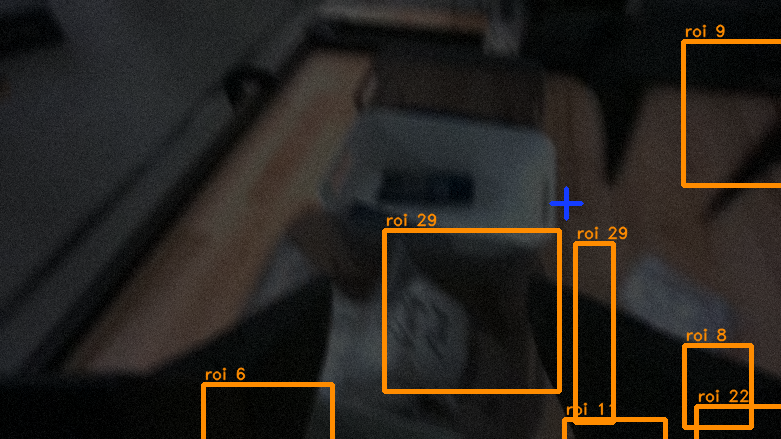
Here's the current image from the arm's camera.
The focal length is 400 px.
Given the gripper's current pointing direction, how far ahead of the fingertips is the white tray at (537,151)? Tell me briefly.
About 11.1in.
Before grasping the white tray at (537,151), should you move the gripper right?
Yes.
